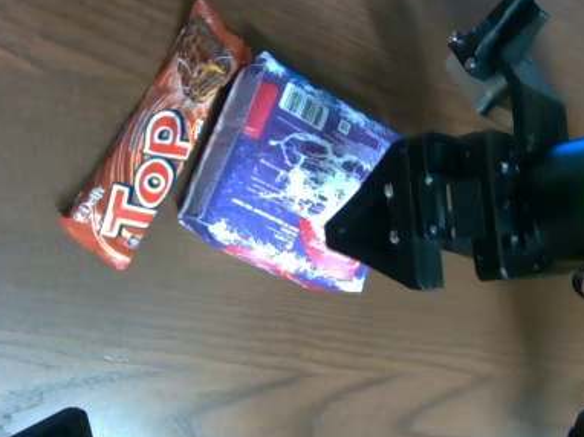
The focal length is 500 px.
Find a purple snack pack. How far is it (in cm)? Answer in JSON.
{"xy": [295, 148], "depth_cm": 31.6}
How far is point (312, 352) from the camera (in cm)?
39.4
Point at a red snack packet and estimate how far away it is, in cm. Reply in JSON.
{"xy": [115, 207], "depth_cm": 30.2}
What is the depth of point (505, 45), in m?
0.232
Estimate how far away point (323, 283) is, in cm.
33.9
